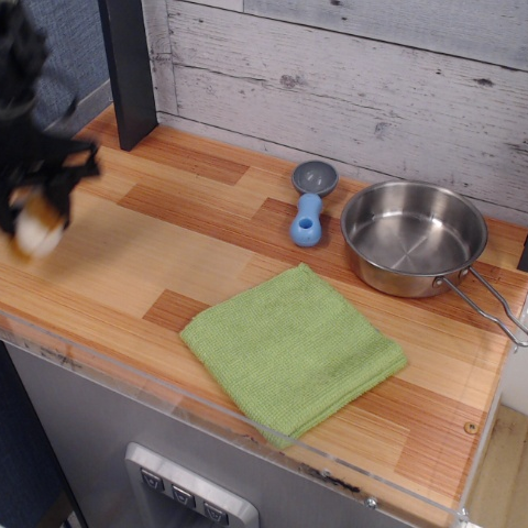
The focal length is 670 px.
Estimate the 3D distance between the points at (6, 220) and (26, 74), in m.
0.111
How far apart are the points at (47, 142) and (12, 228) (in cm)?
7.0
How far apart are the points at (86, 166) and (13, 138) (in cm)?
5.6
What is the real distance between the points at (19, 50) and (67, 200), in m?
0.117
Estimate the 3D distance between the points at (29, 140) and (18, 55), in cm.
5.4
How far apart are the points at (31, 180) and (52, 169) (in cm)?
1.6
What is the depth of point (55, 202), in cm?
45.6
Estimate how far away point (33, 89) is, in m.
0.404
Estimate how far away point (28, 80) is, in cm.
40.2
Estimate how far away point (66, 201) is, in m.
0.458
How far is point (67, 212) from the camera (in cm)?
46.7
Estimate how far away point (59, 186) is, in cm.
44.6
